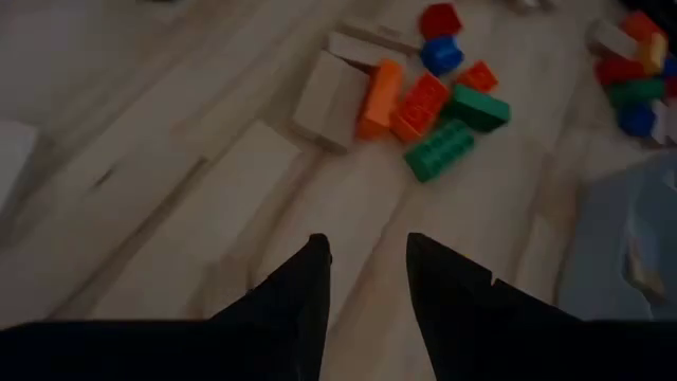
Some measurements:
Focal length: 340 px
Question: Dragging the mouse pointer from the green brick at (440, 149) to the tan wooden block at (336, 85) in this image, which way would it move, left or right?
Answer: Left

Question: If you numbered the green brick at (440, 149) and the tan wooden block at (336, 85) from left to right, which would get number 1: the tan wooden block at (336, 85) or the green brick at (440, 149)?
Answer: The tan wooden block

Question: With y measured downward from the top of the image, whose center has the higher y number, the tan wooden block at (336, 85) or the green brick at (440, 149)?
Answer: The green brick

